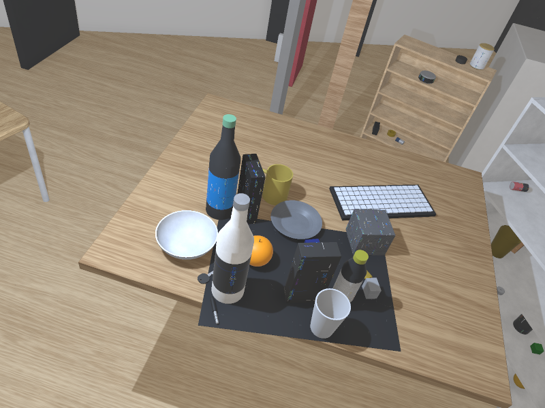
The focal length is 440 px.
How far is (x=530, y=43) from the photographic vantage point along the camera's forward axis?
2269 millimetres

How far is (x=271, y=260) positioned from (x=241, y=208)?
0.329m

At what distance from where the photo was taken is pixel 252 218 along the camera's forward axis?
116.8cm

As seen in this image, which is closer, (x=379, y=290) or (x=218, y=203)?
(x=379, y=290)

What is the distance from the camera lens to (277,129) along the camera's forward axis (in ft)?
4.954

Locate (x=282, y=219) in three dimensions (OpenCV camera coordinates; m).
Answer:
(0.027, 0.044, 1.207)

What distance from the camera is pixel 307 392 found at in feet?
5.440

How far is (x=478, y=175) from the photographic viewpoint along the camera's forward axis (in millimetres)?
1510

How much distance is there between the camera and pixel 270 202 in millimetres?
1244

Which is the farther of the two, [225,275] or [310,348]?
[310,348]

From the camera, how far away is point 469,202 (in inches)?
54.93

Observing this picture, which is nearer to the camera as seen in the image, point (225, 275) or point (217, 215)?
point (225, 275)

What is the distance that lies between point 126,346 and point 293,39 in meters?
1.625

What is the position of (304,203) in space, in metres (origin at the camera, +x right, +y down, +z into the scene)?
(0.090, -0.001, 1.243)

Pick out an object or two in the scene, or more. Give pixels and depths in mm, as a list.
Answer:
- key (204,277): 1036 mm
- mug (276,188): 1202 mm
- box (370,231): 1116 mm
- block (371,288): 1050 mm

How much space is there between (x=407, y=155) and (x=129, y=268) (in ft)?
3.281

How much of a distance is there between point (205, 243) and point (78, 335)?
902mm

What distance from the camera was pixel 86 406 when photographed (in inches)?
59.21
